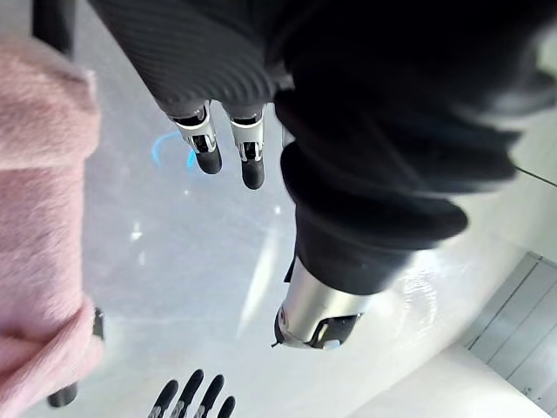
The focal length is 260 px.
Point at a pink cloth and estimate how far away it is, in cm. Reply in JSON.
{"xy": [38, 218], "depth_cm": 10.8}
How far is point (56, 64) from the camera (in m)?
0.100
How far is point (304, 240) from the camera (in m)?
0.080
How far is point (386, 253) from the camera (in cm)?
7.0
